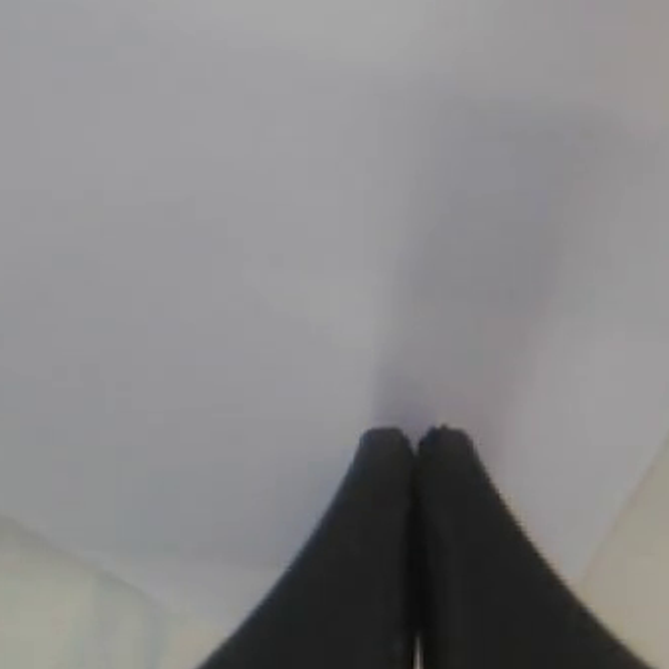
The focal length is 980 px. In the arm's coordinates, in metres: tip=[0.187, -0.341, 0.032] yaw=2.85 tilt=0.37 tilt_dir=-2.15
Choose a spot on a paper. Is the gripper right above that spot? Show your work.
Paper: at (214, 140)
Where the gripper would land: (404, 483)
Gap right in the picture ≈ -0.025 m
Gap up in the picture ≈ 0.045 m
Picture right, in the arm's axes = (cos(yaw), sin(yaw)) = (cos(2.85), sin(2.85)) = (-0.958, 0.287)
Picture up, in the arm's axes = (-sin(yaw), cos(yaw)) = (-0.287, -0.958)
Move = gap right × picture right + gap up × picture up = -0.025 × (-0.958, 0.287) + 0.045 × (-0.287, -0.958) = (0.011, -0.050) m
Target = tip + move = (0.187, -0.341) + (0.011, -0.050) = (0.198, -0.391) m
Distance to move = √(0.011² + (-0.050)²) = 0.051 m
Lined up (within 0.02 m)? 0.051 ≥ 0.02, so no
